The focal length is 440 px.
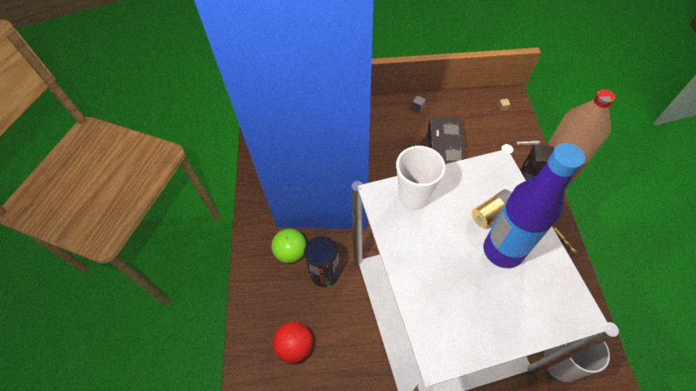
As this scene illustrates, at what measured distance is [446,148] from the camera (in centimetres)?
103.1

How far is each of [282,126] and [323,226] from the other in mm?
355

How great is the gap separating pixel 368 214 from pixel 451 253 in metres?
0.134

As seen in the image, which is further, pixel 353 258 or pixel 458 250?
pixel 353 258

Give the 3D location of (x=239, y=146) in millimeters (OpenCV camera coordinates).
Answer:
(-280, -126, 1140)

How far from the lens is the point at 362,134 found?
0.714 m

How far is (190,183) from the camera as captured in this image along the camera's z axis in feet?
6.294

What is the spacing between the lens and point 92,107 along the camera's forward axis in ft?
7.091

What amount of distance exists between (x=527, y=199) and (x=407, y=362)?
48.5 cm

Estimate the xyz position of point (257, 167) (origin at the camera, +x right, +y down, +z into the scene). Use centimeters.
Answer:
(-16.6, -5.2, 80.7)

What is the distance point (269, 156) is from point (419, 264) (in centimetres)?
33.0

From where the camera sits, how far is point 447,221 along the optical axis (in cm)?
66.3

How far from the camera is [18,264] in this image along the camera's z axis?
1.742 m

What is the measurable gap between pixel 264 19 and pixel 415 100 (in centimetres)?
69.9

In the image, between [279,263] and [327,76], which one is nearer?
[327,76]

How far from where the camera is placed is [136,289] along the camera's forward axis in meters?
1.677

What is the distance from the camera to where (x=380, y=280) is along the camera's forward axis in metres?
0.938

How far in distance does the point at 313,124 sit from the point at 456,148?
17.85 inches

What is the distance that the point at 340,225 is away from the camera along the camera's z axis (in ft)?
3.273

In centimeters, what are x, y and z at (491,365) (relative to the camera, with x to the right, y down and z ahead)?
(18.2, 21.6, 55.6)
